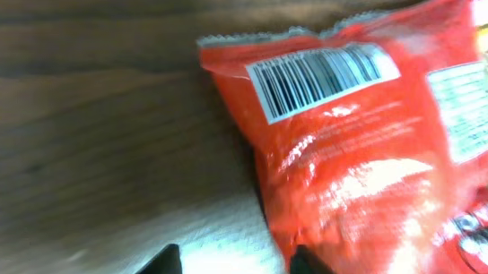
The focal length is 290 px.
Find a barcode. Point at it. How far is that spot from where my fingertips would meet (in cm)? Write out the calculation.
Where the fingertips would meet: at (230, 260), depth: about 9.5 cm
Barcode: at (304, 78), depth: about 8.5 cm
Forward = object depth - fingertip depth = 8.5 - 9.5 = -1.0 cm
Right of the fingertips: about 2.2 cm
Down from the fingertips: about -5.7 cm
Distance = sqrt(forward^2 + right^2 + down^2) = sqrt((-1.0)^2 + 2.2^2 + (-5.7)^2) = 6.2 cm
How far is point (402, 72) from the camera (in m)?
0.087
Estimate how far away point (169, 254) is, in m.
0.084
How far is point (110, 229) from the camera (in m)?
0.107
